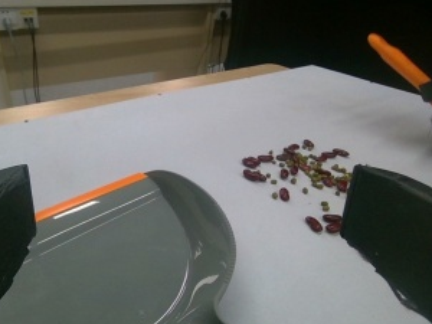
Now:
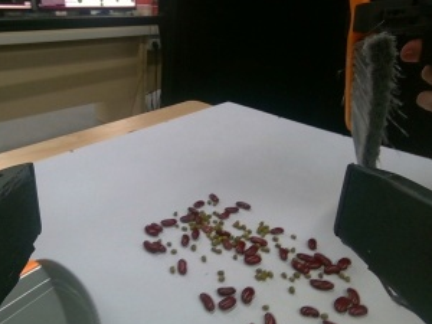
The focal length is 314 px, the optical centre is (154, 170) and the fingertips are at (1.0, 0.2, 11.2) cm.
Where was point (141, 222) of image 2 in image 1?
[238, 155]
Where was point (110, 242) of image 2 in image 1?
[209, 168]
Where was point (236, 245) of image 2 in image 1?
[337, 184]
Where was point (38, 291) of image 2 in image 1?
[143, 200]
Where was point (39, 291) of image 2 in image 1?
[144, 200]
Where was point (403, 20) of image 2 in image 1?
out of view
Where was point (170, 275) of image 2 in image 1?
[273, 200]
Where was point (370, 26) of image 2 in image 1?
out of view
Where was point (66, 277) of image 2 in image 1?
[186, 184]
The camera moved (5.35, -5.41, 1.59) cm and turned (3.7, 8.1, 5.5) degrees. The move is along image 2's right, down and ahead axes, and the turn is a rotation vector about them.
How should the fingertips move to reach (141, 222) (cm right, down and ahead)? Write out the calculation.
Same point in image 1: (238, 155)
Lens distortion: small
Without the rotation = (238, 155) rotated by (-3.7, -8.1, -5.5) degrees = (191, 170)
Shift in y = 170 − 222 = -52 px
Pixels from centre = 170 − 170 = 0 px
Depth = (focal length × move down − pixels from centre × move ahead) / shift = (314 × (-5.41) − 0 × 1.59) / (-52) = (-1698.74 − 0) / (-52) = -1698.74 / (-52) = 32.7 cm
Right of the camera = (x − centre x) × depth / focal length = (141 − 154) × 32.7 / 314 = -1.4 cm
Down from the camera = (y − centre y) × depth / focal length = (222 − 170) × 32.7 / 314 = 5.4 cm
Offset = (right, down, depth) − fingertips = (-1.4, 5.4, 32.7) − (1.0, 0.2, 11.2) = (-2.4, 5.2, 21.5) cm
Would the fingertips close on that exact spot? no
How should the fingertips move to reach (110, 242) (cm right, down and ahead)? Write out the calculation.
Same point in image 1: (209, 168)
Lens distortion: small
Without the rotation = (209, 168) rotated by (-3.7, -8.1, -5.5) degrees = (165, 185)
Shift in y = 185 − 242 = -57 px
Pixels from centre = 185 − 170 = 15 px
Depth = (focal length × move down − pixels from centre × move ahead) / shift = (314 × (-5.41) − 15 × 1.59) / (-57) = (-1698.74 − 23.85) / (-57) = -1722.59 / (-57) = 30.2 cm
Right of the camera = (x − centre x) × depth / focal length = (110 − 154) × 30.2 / 314 = -4.2 cm
Down from the camera = (y − centre y) × depth / focal length = (242 − 170) × 30.2 / 314 = 6.9 cm
Offset = (right, down, depth) − fingertips = (-4.2, 6.9, 30.2) − (1.0, 0.2, 11.2) = (-5.2, 6.7, 19.0) cm
Would the fingertips close on that exact spot? no
